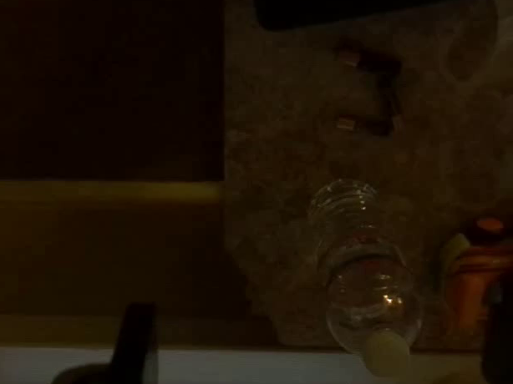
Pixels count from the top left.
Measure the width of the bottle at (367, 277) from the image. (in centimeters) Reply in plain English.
The breadth of the bottle at (367, 277) is about 5.5 centimeters.
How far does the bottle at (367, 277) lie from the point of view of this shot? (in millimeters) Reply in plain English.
In camera coordinates, the bottle at (367, 277) has a depth of 403 millimeters.
